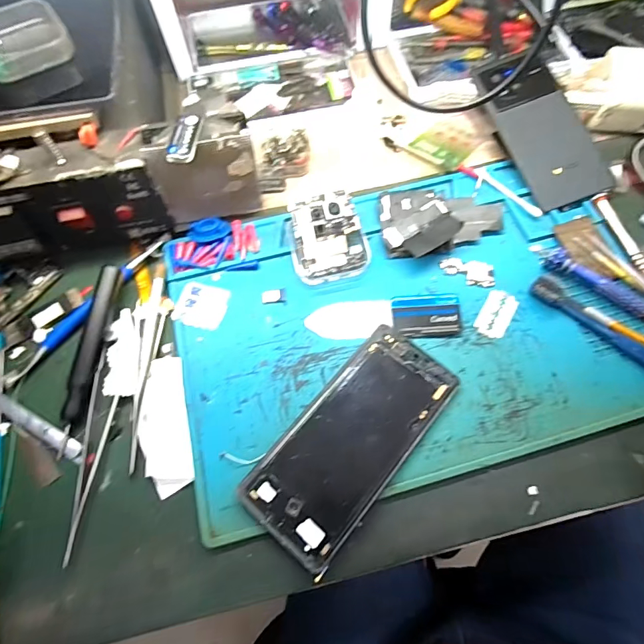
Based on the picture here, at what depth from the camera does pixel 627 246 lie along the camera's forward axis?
352 mm

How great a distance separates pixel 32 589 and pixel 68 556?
0.029 metres

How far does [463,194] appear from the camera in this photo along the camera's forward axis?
37.7 centimetres

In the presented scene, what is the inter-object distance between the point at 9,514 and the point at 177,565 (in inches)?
4.80

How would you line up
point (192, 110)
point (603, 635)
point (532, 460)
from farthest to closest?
point (603, 635) > point (192, 110) > point (532, 460)

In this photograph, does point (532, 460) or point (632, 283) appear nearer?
point (532, 460)

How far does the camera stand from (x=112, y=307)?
1.088 feet

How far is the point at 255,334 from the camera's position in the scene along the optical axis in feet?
1.083

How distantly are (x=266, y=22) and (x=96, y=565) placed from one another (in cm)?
56.4

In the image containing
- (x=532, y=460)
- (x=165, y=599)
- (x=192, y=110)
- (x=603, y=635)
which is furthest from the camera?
(x=603, y=635)

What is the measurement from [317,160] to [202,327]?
204 mm

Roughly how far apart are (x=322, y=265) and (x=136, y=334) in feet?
0.521

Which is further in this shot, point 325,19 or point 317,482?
point 325,19

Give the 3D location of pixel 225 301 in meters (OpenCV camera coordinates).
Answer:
(-0.081, -0.017, 0.343)

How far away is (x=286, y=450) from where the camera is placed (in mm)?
286

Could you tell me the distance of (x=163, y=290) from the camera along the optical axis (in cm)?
34.4

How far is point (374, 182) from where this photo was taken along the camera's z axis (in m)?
0.406

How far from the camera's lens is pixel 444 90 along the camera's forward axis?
411 millimetres

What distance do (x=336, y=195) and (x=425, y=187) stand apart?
0.088 m

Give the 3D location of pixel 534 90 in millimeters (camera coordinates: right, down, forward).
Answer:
(204, -222, 396)

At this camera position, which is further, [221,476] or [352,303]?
[352,303]

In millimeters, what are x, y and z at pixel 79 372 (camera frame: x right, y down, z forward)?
(-182, 38, 309)

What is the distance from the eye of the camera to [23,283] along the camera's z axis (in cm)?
35.3
